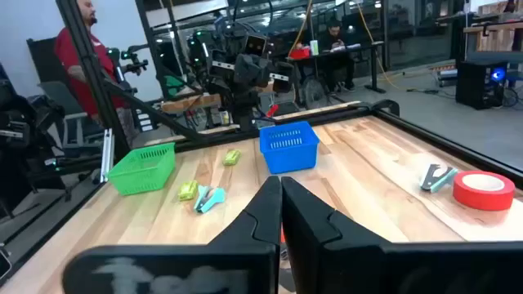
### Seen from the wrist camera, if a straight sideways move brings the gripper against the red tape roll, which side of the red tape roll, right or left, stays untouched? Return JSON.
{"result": "right"}

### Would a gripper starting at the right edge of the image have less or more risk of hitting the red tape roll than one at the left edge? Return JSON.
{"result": "more"}

